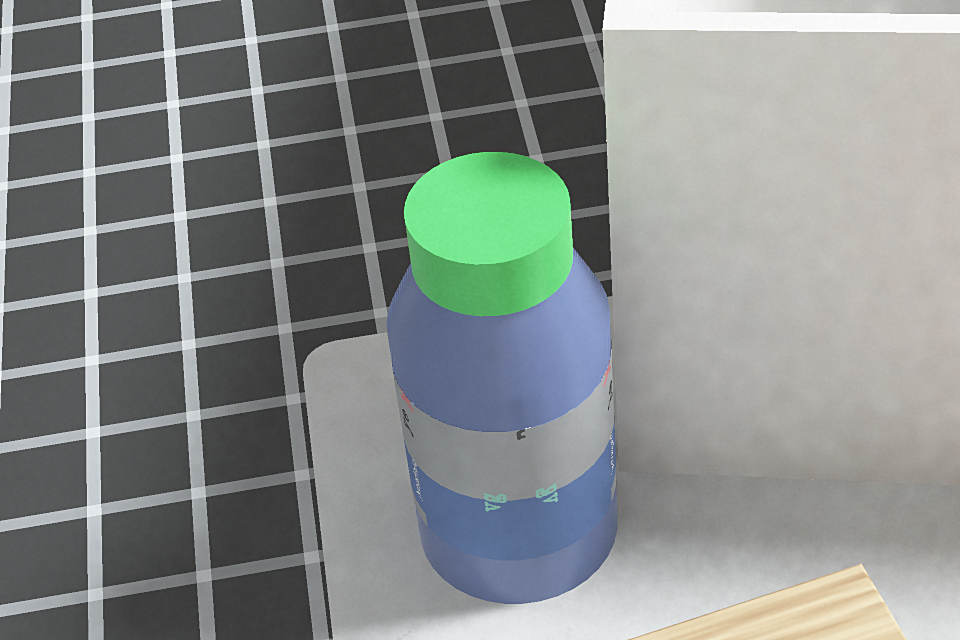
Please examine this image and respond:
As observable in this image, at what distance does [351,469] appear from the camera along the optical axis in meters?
0.418

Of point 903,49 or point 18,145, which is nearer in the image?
point 903,49

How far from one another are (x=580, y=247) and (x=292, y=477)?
96 millimetres

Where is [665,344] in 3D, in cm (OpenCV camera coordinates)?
(3.8, 0.5, 38.1)

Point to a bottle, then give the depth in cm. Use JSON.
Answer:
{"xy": [504, 382], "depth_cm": 34.2}

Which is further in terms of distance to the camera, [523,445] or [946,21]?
[523,445]

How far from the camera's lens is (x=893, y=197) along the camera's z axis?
1.134ft

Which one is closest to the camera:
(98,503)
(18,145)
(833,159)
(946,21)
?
(946,21)

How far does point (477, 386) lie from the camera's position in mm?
343

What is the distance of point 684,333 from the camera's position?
0.378m

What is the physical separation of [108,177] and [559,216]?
0.650 feet

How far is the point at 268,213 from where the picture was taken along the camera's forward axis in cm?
48.2

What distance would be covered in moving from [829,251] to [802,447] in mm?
58

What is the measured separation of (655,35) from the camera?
325mm

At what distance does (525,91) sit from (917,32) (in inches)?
7.88

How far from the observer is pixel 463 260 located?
32.9 centimetres

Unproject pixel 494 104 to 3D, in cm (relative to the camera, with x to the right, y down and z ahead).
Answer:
(0.4, -5.8, 50.5)

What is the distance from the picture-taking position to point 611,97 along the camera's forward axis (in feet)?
1.104
